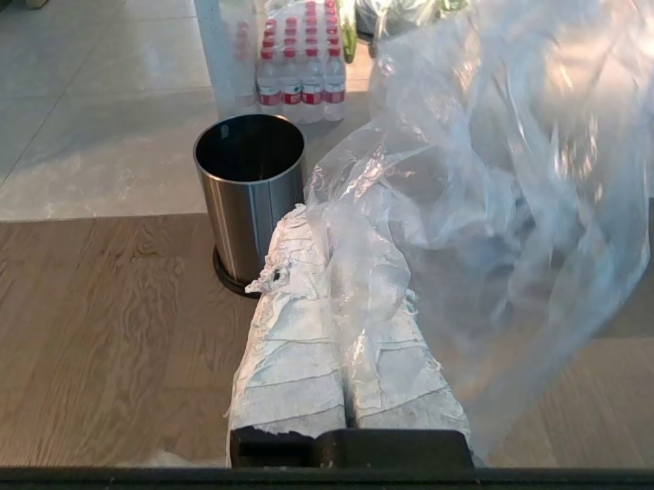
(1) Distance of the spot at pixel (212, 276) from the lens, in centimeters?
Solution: 92.3cm
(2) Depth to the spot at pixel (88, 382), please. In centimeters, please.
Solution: 76.2cm
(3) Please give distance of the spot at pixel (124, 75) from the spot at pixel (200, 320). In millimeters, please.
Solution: 1104mm
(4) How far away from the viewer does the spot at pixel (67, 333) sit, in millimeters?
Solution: 826mm
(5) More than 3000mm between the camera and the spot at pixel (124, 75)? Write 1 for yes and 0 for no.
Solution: 0
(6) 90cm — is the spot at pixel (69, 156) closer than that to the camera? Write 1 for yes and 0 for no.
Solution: 0
